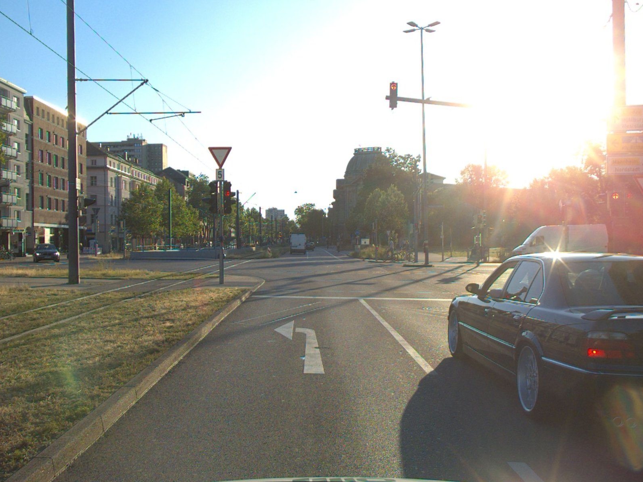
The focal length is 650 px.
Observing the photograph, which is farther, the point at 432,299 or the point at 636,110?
the point at 636,110

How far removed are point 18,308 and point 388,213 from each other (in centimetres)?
5654

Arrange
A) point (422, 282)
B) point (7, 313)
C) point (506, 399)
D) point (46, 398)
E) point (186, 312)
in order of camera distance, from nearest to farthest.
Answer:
point (46, 398)
point (506, 399)
point (186, 312)
point (7, 313)
point (422, 282)

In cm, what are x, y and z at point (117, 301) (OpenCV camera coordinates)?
(-538, 151, 1702)

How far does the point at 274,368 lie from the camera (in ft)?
25.3

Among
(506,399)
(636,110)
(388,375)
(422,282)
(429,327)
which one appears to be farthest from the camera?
(422,282)

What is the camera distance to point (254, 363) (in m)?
8.05

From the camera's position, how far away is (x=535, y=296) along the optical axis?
22.3 feet

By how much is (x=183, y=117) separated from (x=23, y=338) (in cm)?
1375

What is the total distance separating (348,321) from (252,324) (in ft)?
6.32

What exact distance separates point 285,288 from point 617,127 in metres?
12.5

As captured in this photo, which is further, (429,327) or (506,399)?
(429,327)

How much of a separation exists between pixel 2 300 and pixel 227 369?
12113 mm

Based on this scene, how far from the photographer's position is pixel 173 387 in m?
6.66

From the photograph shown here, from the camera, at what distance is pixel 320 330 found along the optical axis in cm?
1116

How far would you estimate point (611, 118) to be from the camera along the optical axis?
22.5 meters

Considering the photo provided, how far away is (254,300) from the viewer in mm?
16622

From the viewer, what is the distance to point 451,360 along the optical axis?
8387 mm

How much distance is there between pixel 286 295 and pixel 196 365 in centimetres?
1035

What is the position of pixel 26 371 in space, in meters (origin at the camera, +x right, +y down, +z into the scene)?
(-3.25, 1.37, 7.09)

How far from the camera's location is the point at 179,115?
75.1 ft

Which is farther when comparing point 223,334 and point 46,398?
point 223,334

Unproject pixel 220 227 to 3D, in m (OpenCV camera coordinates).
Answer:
(-8.84, -1.11, 56.42)
